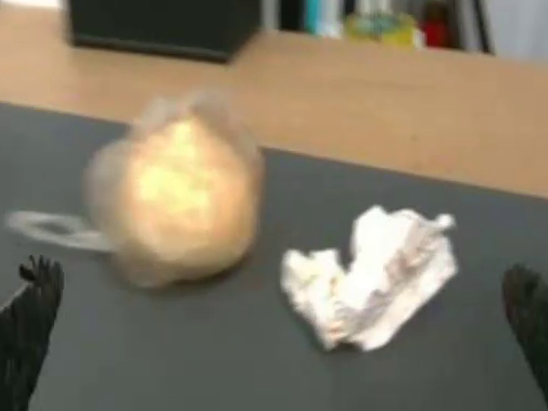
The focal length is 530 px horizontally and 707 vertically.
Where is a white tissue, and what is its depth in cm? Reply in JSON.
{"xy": [361, 304], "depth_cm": 23.0}
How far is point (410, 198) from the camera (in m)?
0.34
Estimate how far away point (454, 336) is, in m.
0.25
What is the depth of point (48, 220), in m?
0.31
